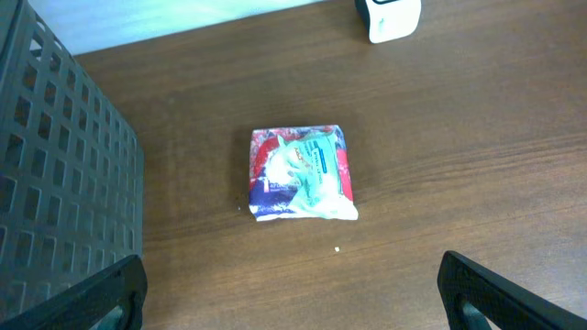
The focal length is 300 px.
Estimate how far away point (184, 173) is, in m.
0.47
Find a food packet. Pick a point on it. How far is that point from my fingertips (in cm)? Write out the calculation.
Where the fingertips would meet: pixel (291, 271), depth ~ 9.5 cm
Food packet: pixel (298, 169), depth ~ 37.6 cm
Ahead = object depth - fingertip depth = 37.6 - 9.5 = 28.1 cm
Right of the fingertips ~ 0.6 cm
Down from the fingertips ~ -3.0 cm
Straight-line distance = sqrt(ahead**2 + right**2 + down**2) = sqrt(28.1**2 + 0.6**2 + (-3.0)**2) = 28.3 cm
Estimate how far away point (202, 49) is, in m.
0.57
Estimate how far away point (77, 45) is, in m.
0.58
